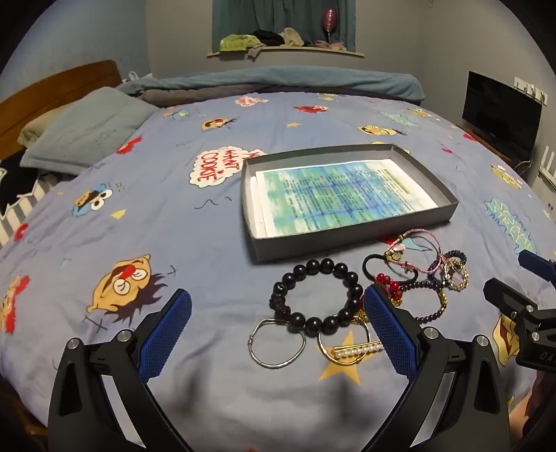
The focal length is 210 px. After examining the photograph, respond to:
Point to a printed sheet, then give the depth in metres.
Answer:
[334,195], 0.307 metres

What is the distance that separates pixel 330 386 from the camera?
13.0 cm

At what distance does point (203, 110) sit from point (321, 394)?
0.930 m

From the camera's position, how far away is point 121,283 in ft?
0.638

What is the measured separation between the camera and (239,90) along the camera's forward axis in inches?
36.28

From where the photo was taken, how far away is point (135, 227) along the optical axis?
27.5cm

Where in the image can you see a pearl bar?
(351, 348)

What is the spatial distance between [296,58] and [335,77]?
1168 millimetres

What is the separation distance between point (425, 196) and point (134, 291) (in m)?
0.433

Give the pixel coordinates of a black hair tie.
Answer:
[389,268]

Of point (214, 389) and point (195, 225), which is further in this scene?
point (195, 225)

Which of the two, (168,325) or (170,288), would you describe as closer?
(168,325)

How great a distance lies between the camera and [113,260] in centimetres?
23.1

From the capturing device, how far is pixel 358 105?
0.760 meters

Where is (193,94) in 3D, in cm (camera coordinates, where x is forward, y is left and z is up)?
(89.1, 44.3, 70.5)

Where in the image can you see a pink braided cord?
(417,250)

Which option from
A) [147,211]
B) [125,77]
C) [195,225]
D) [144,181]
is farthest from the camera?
[125,77]

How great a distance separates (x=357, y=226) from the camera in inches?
8.42

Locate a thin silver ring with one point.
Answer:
[277,344]

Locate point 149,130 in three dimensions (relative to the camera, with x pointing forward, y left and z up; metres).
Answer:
(0.612, 0.463, 0.359)

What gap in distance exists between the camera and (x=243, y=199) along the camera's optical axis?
10.25 inches

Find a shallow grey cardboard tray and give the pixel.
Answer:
(351, 236)

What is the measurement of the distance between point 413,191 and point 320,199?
6.50 inches
